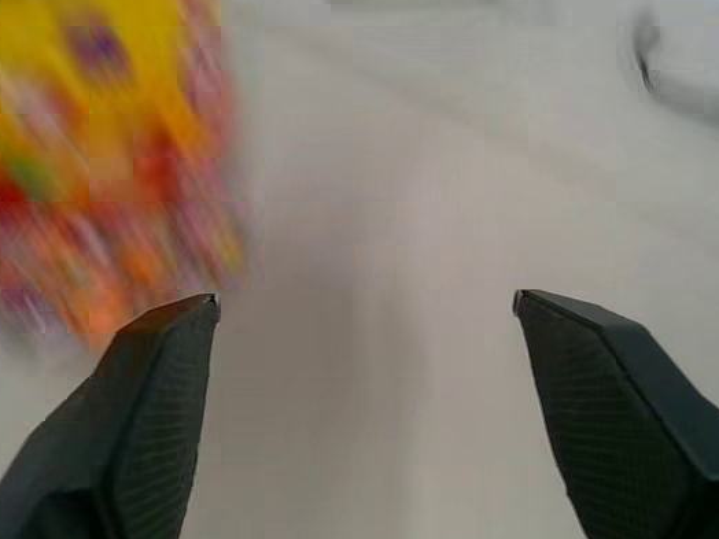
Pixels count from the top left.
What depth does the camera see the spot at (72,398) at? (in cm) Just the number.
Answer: 6.4
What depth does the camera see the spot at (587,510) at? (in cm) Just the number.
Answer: 7.6
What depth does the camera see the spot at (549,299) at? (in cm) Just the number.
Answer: 9.3
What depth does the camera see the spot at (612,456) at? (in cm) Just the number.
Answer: 7.0
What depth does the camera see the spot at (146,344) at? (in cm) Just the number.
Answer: 7.3
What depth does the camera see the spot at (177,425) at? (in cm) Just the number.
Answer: 7.5
